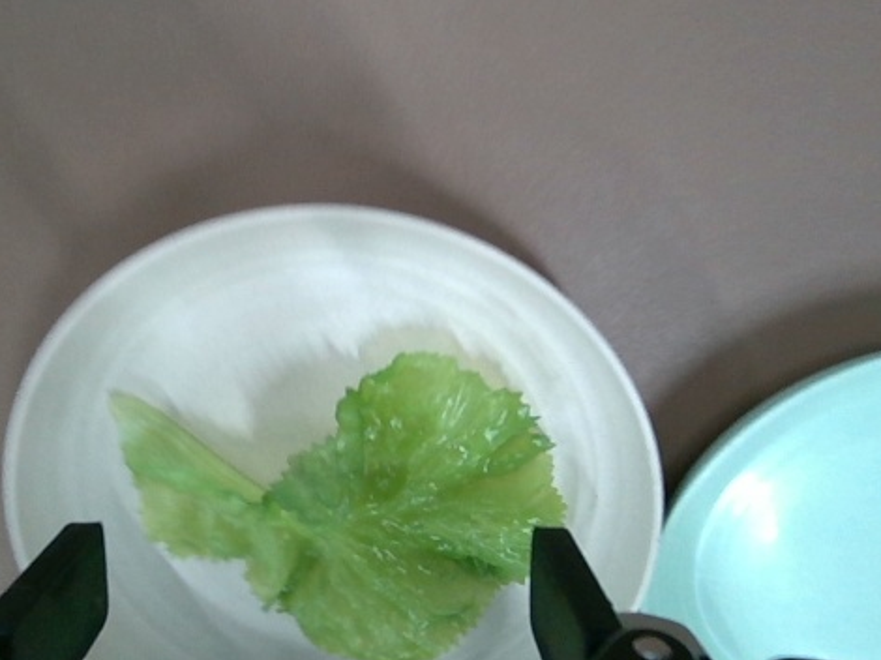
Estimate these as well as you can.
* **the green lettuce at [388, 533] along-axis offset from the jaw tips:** 9.8cm
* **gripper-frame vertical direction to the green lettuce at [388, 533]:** down
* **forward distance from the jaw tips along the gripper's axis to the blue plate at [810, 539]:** 10.0cm
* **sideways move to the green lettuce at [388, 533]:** 1.9cm to the right
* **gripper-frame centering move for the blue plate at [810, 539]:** 17.5cm to the right, 3.8cm down
